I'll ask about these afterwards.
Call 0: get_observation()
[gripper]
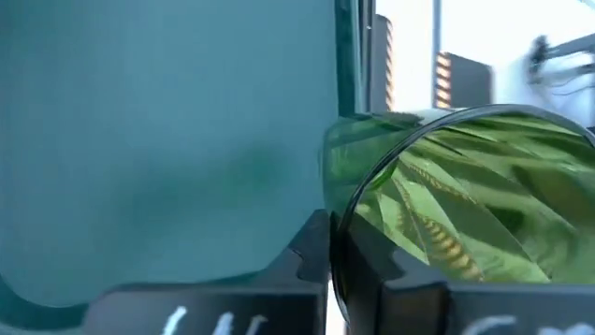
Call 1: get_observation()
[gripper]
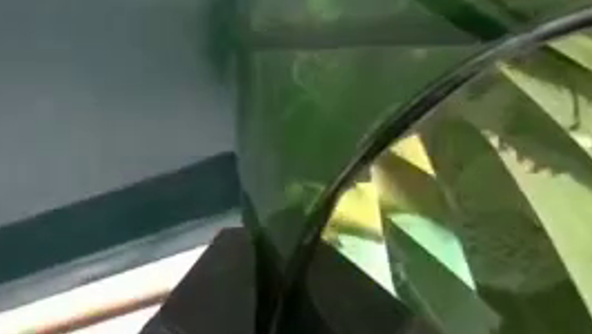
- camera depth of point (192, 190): 9.5 inches.
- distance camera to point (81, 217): 9.1 inches.
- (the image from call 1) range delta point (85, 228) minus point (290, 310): 5.7 inches.
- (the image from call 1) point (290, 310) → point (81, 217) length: 6.4 inches.
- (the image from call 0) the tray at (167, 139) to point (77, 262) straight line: 4.8 inches.
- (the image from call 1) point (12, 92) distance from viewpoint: 8.3 inches.
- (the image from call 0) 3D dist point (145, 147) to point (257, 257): 5.9 inches.
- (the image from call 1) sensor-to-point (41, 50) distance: 8.3 inches.
